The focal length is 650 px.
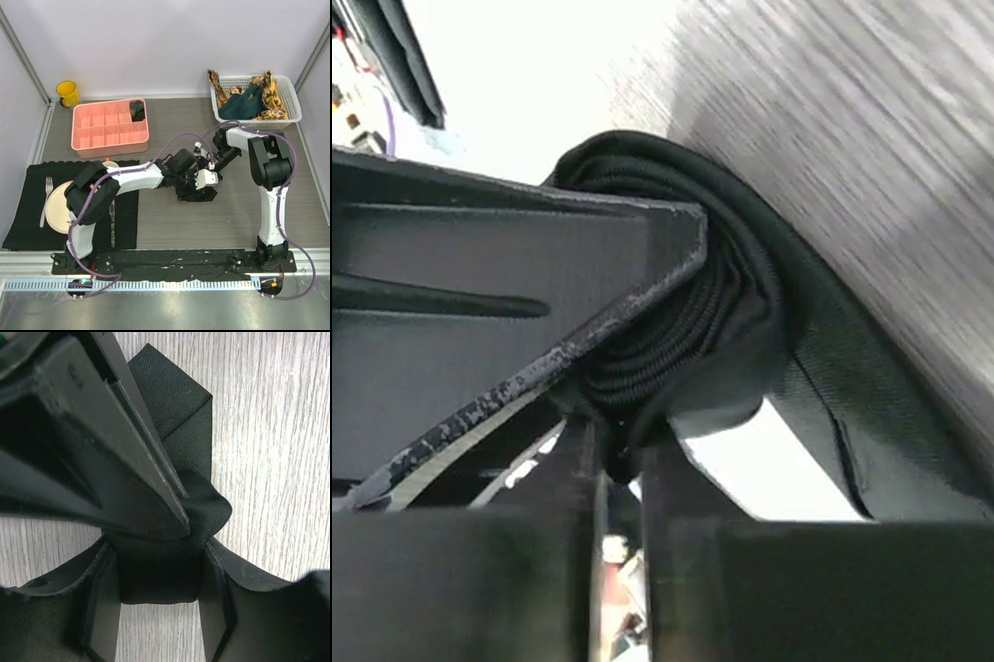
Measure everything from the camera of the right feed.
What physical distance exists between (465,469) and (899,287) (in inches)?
3.82

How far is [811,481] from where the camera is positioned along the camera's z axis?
7.80 inches

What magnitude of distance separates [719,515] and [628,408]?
0.149 ft

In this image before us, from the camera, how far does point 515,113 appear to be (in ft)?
0.77

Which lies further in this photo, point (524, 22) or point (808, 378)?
point (524, 22)

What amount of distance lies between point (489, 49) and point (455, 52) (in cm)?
5.7

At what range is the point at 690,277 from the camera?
127mm

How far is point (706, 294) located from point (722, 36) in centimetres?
4.6

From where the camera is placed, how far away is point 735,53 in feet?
0.33

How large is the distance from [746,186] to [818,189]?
0.02 metres

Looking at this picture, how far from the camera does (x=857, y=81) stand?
0.269ft

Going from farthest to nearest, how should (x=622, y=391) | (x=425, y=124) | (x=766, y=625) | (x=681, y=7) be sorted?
(x=425, y=124) → (x=622, y=391) → (x=681, y=7) → (x=766, y=625)

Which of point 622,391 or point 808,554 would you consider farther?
point 622,391

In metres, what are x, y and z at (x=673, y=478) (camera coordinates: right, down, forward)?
(0.001, 0.022, 0.098)

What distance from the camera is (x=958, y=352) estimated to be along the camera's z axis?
0.321ft

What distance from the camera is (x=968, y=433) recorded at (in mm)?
109

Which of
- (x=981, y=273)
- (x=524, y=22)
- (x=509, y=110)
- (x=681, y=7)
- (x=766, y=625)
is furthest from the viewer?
(x=509, y=110)

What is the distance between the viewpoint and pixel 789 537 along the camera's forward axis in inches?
1.36

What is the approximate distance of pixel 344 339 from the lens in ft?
0.39

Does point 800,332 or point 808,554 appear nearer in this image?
point 808,554

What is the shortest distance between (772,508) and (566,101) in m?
0.17

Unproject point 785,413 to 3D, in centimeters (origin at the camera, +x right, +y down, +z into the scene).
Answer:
(3.3, 2.2, 17.5)

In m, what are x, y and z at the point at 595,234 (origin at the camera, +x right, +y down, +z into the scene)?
(-0.013, -0.019, 0.127)
